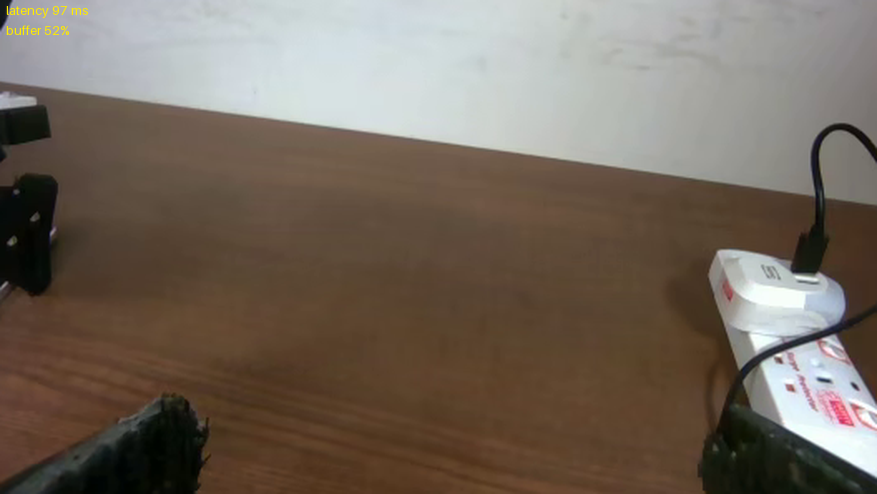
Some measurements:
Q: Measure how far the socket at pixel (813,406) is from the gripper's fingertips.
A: 11.2 inches
